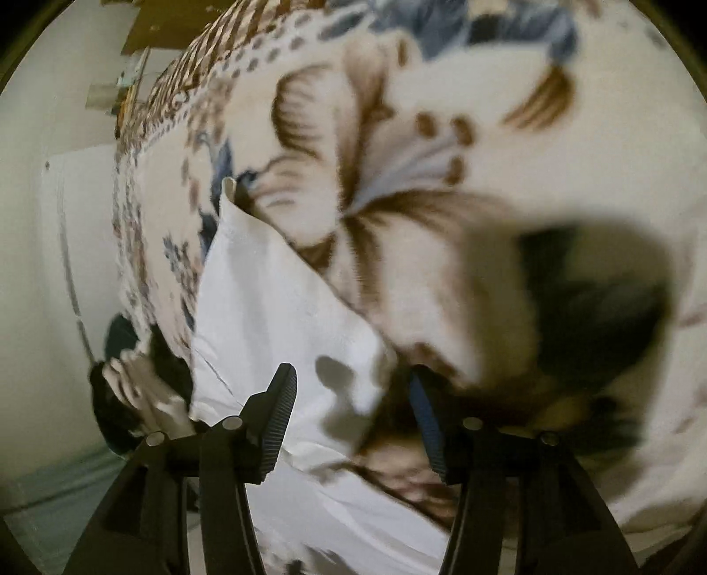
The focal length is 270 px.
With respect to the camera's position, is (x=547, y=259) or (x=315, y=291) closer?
(x=547, y=259)

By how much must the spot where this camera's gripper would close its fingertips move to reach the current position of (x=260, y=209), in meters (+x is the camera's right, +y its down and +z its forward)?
(-0.050, -0.083, 0.001)

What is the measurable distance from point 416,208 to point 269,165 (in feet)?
0.269

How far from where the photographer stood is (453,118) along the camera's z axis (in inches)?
2.54

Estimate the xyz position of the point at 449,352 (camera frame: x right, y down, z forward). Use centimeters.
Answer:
(3.4, 1.9, 9.0)

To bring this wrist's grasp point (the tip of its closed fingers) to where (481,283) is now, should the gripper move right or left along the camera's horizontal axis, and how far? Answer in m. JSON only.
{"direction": "right", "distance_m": 0.038}

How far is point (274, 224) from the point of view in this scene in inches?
4.98

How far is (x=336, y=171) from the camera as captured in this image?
0.098 m

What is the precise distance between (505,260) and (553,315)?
0.89 inches

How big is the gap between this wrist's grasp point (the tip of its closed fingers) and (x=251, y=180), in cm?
11.7

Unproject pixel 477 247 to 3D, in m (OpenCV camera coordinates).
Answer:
(0.037, -0.015, 0.074)

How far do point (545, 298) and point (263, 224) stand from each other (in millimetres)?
122

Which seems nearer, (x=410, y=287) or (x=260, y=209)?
(x=410, y=287)

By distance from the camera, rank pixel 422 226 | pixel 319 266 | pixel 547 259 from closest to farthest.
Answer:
pixel 547 259
pixel 422 226
pixel 319 266

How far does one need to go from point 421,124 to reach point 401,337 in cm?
7.6

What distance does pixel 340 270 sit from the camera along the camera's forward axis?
10.8 cm

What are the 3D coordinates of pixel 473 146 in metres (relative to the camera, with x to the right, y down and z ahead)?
(0.035, -0.044, 0.064)

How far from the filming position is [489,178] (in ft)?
0.214

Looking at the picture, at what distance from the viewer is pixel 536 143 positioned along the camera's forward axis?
5.3 cm

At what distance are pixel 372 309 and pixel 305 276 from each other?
0.035 metres

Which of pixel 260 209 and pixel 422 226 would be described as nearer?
pixel 422 226

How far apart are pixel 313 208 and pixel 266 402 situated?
8.0 centimetres

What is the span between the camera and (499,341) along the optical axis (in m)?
0.078

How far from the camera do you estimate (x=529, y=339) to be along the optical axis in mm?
71

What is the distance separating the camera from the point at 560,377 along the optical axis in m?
0.067

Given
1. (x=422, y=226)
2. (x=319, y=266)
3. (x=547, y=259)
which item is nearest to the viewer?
(x=547, y=259)
